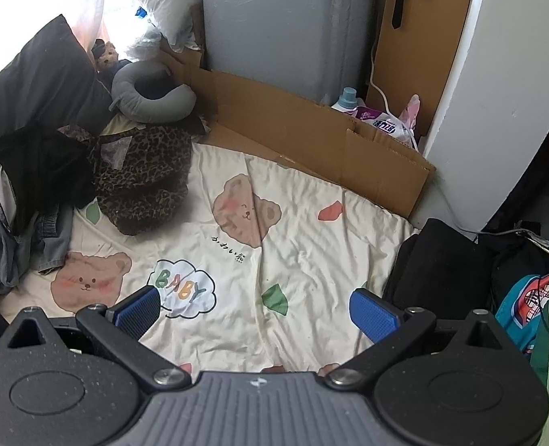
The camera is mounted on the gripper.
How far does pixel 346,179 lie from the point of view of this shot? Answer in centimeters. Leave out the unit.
84.8
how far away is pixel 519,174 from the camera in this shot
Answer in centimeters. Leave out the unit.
52.3
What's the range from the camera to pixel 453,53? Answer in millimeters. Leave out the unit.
676
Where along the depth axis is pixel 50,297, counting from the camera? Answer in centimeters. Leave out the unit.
60.9
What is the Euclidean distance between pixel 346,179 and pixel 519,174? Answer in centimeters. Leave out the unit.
48.9
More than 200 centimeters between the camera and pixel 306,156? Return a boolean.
false
